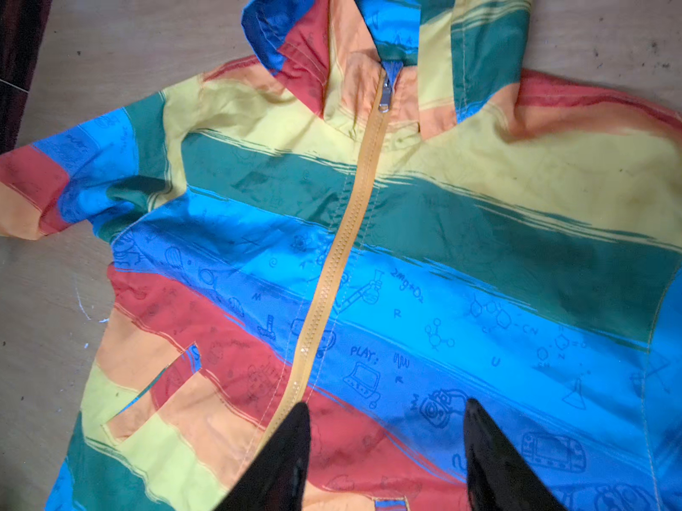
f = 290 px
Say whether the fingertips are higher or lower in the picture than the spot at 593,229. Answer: Lower.
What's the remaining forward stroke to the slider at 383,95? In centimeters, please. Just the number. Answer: 19.5
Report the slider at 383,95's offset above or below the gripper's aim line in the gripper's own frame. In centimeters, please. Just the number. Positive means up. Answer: 9.2
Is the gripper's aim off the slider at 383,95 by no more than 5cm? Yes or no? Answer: No.
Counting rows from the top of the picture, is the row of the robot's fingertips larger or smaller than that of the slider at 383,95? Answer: Larger.
